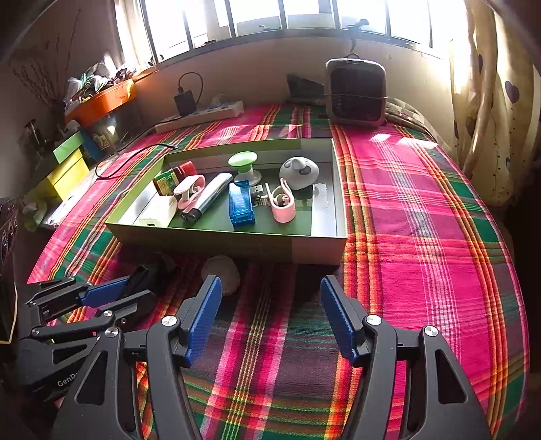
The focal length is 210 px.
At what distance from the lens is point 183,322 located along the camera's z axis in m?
0.074

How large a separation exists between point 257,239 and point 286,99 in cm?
50.5

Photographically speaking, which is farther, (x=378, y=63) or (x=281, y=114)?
(x=281, y=114)

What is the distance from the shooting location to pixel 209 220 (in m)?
0.208

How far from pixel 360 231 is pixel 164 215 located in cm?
19.4

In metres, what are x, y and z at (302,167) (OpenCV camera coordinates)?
(0.035, -0.063, 0.210)

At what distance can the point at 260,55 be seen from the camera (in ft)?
1.356

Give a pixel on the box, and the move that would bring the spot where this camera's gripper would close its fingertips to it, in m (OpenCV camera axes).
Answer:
(237, 244), offset (-0.025, -0.024, 0.025)

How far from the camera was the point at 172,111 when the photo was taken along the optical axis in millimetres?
556

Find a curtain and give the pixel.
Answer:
(490, 102)

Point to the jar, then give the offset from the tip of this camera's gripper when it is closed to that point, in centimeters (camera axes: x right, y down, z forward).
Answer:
[221,271], offset (-3.5, -0.5, 1.7)

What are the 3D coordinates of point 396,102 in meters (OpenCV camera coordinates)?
(0.304, -0.299, 0.364)

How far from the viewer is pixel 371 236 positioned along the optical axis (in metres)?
0.168

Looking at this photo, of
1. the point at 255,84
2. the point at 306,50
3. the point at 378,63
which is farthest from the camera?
the point at 255,84

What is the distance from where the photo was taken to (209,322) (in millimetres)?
91

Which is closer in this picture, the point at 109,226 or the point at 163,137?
the point at 109,226

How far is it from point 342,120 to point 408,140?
0.430 feet

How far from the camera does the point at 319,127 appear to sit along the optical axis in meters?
0.343

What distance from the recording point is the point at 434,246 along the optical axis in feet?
0.483

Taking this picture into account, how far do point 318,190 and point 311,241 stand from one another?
0.095m
